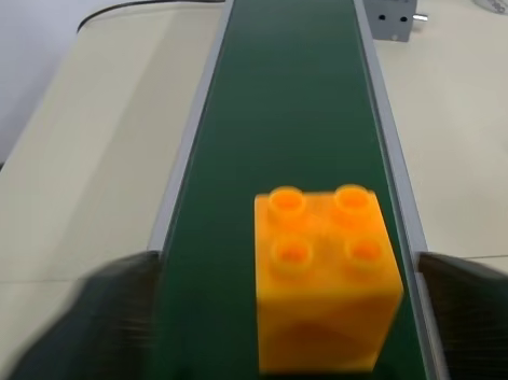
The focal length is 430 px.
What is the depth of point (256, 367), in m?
0.11
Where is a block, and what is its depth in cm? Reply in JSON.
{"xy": [324, 281], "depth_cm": 8.6}
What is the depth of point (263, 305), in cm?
8.8
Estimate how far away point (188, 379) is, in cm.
10.3
